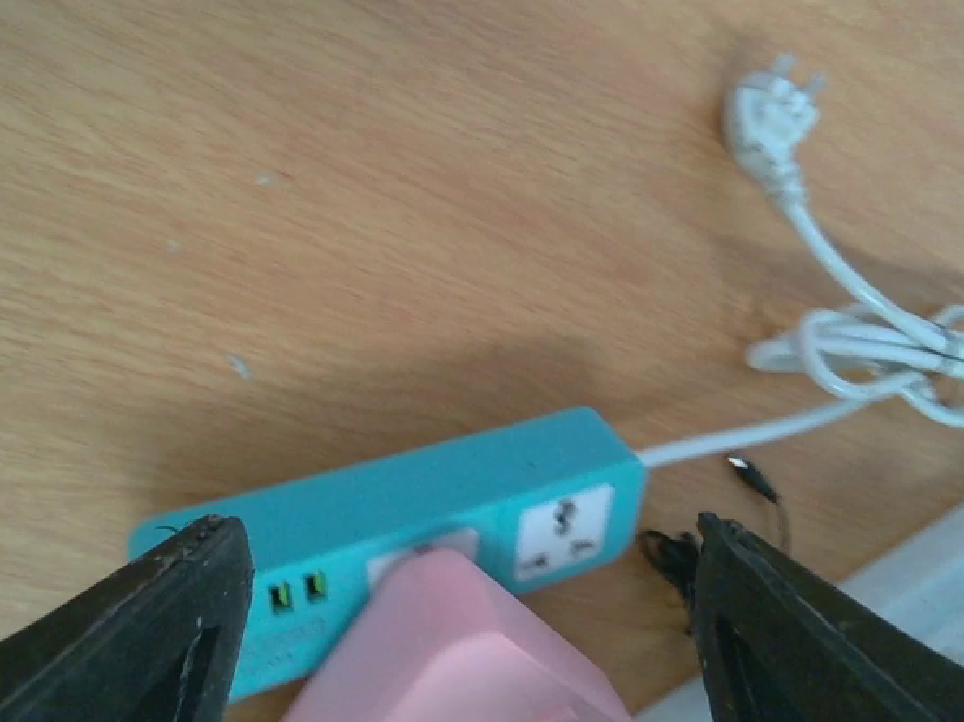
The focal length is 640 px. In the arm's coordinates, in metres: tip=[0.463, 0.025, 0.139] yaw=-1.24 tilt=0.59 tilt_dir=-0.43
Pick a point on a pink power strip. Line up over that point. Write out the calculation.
Pink power strip: at (445, 648)
Spot straight below the gripper: (310, 415)
Gap right in the picture ≈ 0.020 m
Gap up in the picture ≈ -0.048 m
Picture right, in the arm's axes = (cos(yaw), sin(yaw)) = (cos(-1.24), sin(-1.24)) = (0.325, -0.946)
Picture up, in the arm's axes = (-sin(yaw), cos(yaw)) = (0.946, 0.325)
Move = gap right × picture right + gap up × picture up = 0.020 × (0.325, -0.946) + (-0.048) × (0.946, 0.325) = (-0.039, -0.035) m
New position = tip + move = (0.463, 0.025) + (-0.039, -0.035) = (0.424, -0.010) m
Distance to move = √((-0.039)² + (-0.035)²) = 0.052 m
Lined up before moving (within 0.02 m)? 0.052 ≥ 0.02, so no
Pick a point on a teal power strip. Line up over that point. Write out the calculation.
Teal power strip: at (536, 498)
Spot straight below the gripper: (310, 415)
Gap right in the picture ≈ 0.061 m
Gap up in the picture ≈ -0.023 m
Picture right, in the arm's axes = (cos(yaw), sin(yaw)) = (cos(-1.24), sin(-1.24)) = (0.325, -0.946)
Picture up, in the arm's axes = (-sin(yaw), cos(yaw)) = (0.946, 0.325)
Move = gap right × picture right + gap up × picture up = 0.061 × (0.325, -0.946) + (-0.023) × (0.946, 0.325) = (-0.002, -0.065) m
New position = tip + move = (0.463, 0.025) + (-0.002, -0.065) = (0.461, -0.040) m
Distance to move = √((-0.002)² + (-0.065)²) = 0.065 m
Lined up before moving (within 0.02 m)? 0.065 ≥ 0.02, so no
